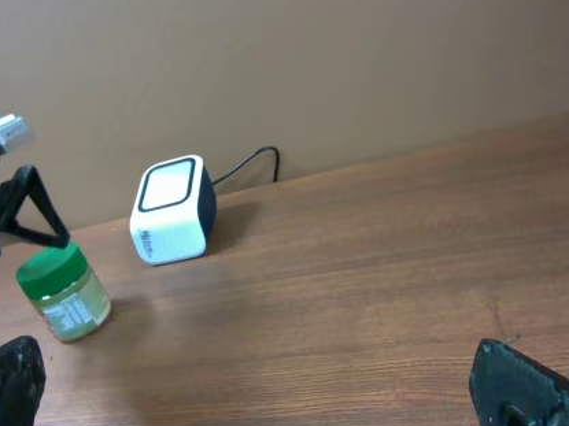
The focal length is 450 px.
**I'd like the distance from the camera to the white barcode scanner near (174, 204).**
In camera coordinates, the white barcode scanner near (174, 204) has a depth of 521 mm.

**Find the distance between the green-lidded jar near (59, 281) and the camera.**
The green-lidded jar near (59, 281) lies at roughly 428 mm from the camera.

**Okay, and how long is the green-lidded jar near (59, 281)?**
In the real world, the longest dimension of the green-lidded jar near (59, 281) is about 95 mm.

